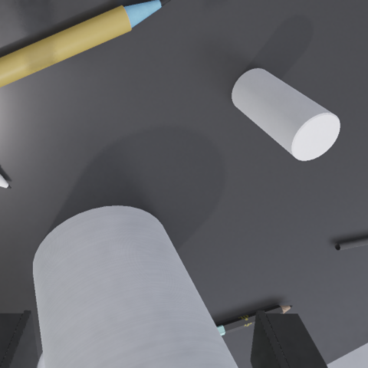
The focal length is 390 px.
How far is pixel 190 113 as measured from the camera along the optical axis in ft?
0.673

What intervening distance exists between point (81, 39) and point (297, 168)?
0.169 meters

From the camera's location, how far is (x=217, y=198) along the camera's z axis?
0.253 metres

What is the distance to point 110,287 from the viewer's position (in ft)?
0.577

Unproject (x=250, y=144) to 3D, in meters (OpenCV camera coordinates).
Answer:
(0.039, -0.023, 0.236)

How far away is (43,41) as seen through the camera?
0.485ft

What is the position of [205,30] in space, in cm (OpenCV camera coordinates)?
(1.0, -7.1, 18.2)

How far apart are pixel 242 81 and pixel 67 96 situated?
0.088m

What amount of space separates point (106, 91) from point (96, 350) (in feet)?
0.375

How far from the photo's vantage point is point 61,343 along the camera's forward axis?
0.167 m

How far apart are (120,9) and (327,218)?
0.232 meters

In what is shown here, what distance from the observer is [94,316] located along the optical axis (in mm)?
166

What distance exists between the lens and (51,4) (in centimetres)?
14.7

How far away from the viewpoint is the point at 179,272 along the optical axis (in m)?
0.202

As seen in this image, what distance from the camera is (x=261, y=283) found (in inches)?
13.27

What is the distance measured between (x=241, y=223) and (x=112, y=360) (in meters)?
0.149

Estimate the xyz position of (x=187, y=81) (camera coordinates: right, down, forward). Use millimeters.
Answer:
(1, -51, 193)
